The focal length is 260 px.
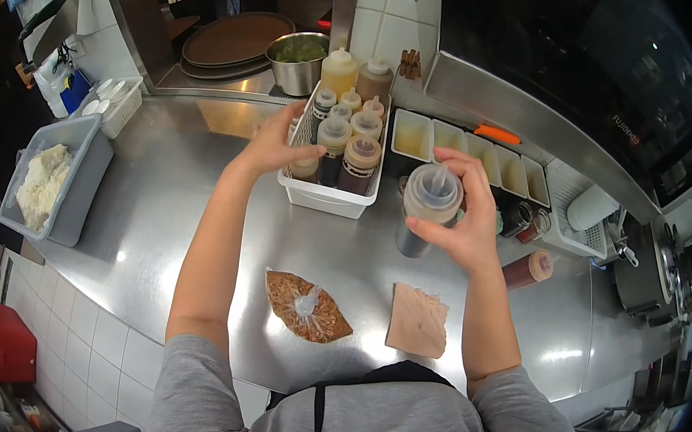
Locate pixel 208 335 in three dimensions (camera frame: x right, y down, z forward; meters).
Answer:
(-0.152, 0.134, 0.242)

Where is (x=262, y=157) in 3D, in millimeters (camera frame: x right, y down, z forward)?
(-103, -73, 309)

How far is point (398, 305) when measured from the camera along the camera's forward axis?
46.4 cm

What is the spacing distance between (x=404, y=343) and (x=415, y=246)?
19.9cm

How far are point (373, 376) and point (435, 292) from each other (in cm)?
28.6

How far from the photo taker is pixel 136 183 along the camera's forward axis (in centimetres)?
53.5

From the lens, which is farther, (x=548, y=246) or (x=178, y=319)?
(x=548, y=246)

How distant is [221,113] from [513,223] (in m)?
0.816

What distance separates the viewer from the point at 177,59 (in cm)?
67.2

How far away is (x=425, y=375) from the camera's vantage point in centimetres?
27.0

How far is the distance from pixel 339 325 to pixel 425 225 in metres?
0.257

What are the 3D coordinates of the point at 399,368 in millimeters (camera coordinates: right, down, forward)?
(68, 185, 278)

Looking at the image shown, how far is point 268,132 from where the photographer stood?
0.323m

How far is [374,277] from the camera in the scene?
542 mm

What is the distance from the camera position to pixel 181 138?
0.624 meters

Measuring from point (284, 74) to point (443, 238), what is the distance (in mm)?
570

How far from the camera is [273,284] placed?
43.1 centimetres

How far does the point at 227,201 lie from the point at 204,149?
0.443 m

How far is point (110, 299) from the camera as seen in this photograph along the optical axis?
384 mm
